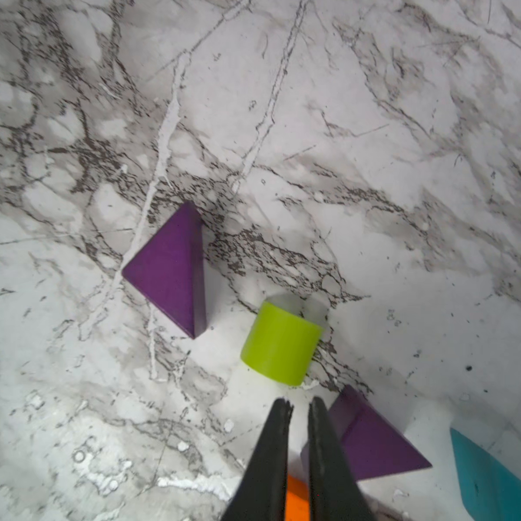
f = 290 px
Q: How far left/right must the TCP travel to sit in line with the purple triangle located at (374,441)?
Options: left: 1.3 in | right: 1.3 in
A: right: 1.3 in
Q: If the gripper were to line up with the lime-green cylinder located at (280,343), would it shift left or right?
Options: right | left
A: left
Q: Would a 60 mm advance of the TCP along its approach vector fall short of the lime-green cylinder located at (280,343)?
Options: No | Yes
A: No
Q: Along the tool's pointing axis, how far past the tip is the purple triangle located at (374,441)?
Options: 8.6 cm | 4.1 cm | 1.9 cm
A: 1.9 cm
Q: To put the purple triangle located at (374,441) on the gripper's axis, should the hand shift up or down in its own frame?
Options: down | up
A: down
